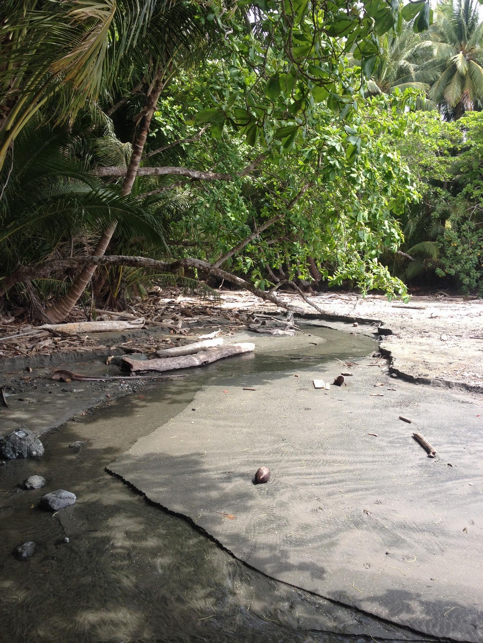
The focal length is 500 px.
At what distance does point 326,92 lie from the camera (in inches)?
104

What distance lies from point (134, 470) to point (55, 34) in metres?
4.09

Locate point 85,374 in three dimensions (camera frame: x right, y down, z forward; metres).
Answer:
(-2.16, 0.73, 6.87)

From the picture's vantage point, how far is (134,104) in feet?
32.7

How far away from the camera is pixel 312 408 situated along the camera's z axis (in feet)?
18.6

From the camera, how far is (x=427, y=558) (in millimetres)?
2936

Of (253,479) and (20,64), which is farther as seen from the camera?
(20,64)

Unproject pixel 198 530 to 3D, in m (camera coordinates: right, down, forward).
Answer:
(-0.28, 1.35, 3.23)

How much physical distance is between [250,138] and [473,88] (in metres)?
26.6

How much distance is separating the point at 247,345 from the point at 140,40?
5205 millimetres

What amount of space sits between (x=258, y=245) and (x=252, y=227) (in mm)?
7548

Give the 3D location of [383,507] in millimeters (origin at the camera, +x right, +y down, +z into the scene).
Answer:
(987, 1293, 3469)

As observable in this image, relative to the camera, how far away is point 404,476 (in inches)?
155

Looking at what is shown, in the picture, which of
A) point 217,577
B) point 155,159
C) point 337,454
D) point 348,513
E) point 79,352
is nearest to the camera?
point 217,577

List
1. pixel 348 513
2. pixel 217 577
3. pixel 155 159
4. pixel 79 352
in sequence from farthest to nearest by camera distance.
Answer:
pixel 155 159 > pixel 79 352 > pixel 348 513 > pixel 217 577

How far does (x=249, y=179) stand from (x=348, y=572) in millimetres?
7970

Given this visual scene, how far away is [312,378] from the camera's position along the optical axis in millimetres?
7168

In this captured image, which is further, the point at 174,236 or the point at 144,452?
the point at 174,236

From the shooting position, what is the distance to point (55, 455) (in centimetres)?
440

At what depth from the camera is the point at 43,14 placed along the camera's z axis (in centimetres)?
475

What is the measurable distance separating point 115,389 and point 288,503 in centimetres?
356

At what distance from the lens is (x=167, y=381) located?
718 centimetres

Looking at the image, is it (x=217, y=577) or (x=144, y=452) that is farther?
(x=144, y=452)
